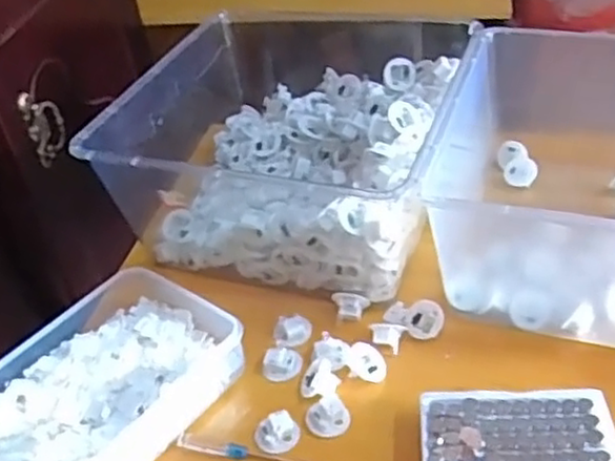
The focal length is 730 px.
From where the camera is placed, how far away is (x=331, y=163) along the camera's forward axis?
0.724 meters

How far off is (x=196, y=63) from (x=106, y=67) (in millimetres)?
243

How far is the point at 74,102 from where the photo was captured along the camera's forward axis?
0.855 m

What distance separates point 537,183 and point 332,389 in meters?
0.316

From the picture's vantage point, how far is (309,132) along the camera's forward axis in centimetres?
73.0

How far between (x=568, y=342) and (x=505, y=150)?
9.37 inches

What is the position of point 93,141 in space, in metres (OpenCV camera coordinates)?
(-0.184, -0.077, 0.635)

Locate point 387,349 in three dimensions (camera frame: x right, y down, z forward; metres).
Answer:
(0.066, 0.097, 0.593)

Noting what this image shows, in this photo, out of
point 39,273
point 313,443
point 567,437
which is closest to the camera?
point 567,437

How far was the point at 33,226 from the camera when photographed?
0.841m

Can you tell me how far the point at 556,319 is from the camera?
0.585 m

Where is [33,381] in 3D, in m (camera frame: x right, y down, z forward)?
(-0.216, 0.120, 0.586)

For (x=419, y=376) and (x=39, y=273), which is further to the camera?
(x=39, y=273)

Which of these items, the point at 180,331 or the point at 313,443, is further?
the point at 180,331

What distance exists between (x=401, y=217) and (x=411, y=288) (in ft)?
0.228

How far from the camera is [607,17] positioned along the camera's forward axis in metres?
1.273

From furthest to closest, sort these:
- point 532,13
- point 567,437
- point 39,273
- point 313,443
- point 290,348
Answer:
1. point 532,13
2. point 39,273
3. point 290,348
4. point 313,443
5. point 567,437

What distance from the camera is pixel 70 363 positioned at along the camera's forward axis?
1.946 feet

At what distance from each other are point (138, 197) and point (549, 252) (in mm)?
372

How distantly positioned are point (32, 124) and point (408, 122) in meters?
0.413

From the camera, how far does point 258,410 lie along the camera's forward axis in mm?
570

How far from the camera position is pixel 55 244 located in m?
0.873

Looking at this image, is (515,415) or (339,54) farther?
(339,54)
